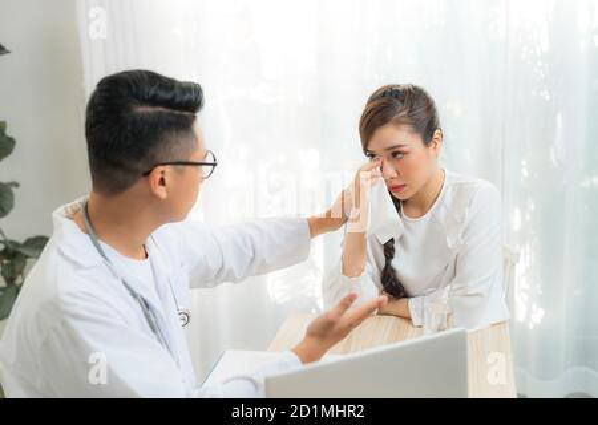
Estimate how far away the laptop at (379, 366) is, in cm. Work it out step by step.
Opposite edges: (265, 380), (467, 380)
Real span: about 27.4 cm
Apparent span = 467 - 265 = 202 px
Focal length: about 650 px
Distance = focal length * real span / apparent span = 650 * 27.4 / 202 = 88.2 cm
